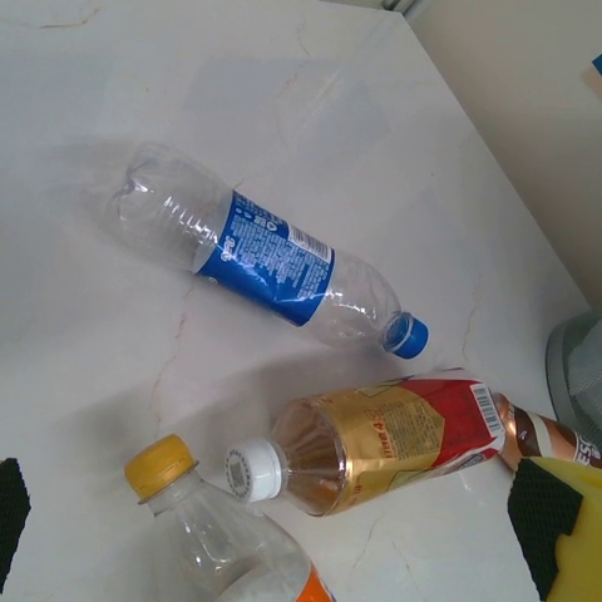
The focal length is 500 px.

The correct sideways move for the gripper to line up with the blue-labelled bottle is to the left.
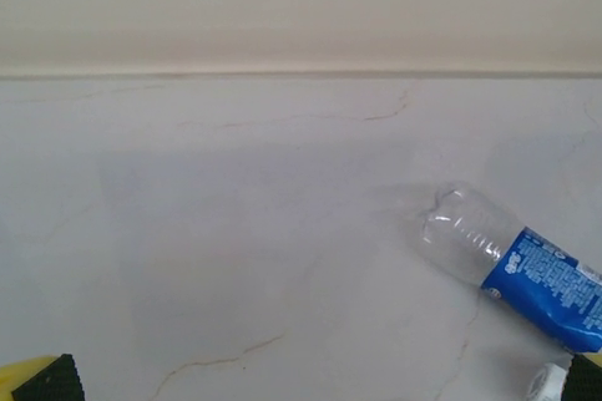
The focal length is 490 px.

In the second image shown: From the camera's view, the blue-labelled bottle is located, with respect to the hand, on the right.
